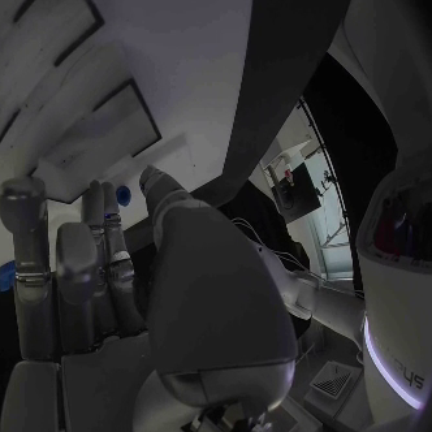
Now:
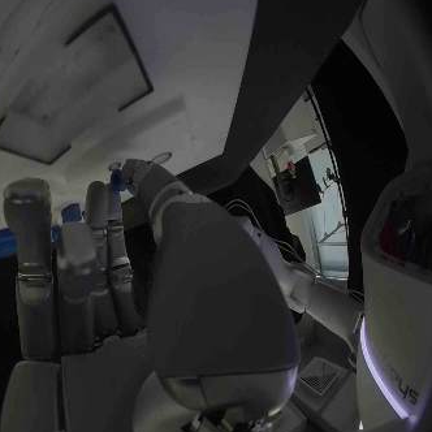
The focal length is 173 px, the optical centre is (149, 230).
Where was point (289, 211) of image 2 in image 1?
[290, 219]
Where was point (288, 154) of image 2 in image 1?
[284, 162]
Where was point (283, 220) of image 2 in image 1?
[284, 229]
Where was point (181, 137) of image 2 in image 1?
[183, 167]
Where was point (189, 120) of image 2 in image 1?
[190, 152]
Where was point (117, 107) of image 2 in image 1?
[131, 153]
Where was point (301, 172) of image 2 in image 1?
[299, 179]
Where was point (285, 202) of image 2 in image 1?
[285, 210]
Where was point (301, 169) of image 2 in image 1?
[298, 176]
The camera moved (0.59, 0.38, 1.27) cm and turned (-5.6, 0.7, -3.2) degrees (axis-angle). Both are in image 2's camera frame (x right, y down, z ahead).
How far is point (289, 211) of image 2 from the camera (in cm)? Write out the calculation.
Same point in image 1: (290, 219)
Lens distortion: too large to triangulate
Depth ≈ 127.2 cm
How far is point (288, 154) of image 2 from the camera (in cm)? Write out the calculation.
Same point in image 1: (284, 162)
Lens distortion: too large to triangulate
Depth ≈ 113.3 cm
